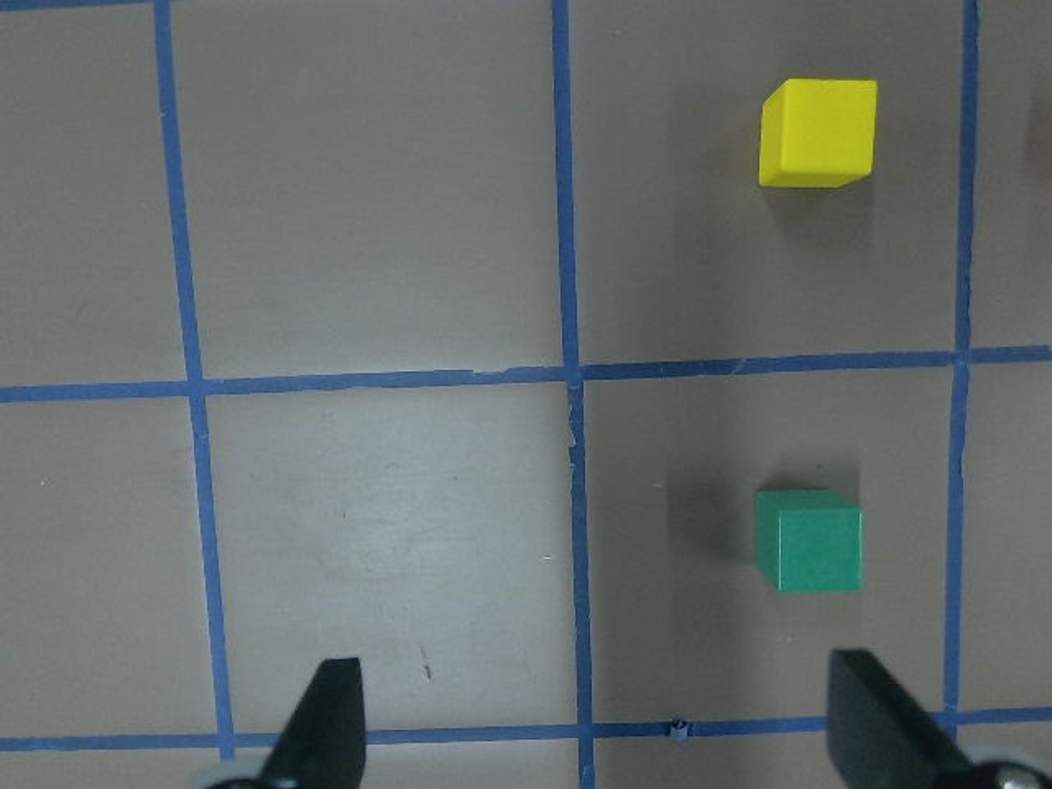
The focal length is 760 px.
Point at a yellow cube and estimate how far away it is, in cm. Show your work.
Location: (819, 122)
Endpoints: (762, 131), (874, 135)
Size in pixels = sqrt((874 - 762)^2 + (135 - 131)^2) = 112 px
True size: about 6.0 cm
Depth = focal length * true size / size in pixels = 760 * 6.0 / 112 = 40.7 cm
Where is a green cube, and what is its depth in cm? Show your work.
Location: (809, 530)
Endpoints: (756, 540), (862, 540)
Size in pixels = 862 - 756 = 106 px
True size: about 6.1 cm
Depth = focal length * true size / size in pixels = 760 * 6.1 / 106 = 43.7 cm
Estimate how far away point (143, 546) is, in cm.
49.8
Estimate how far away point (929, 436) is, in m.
0.481
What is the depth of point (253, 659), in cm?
50.6
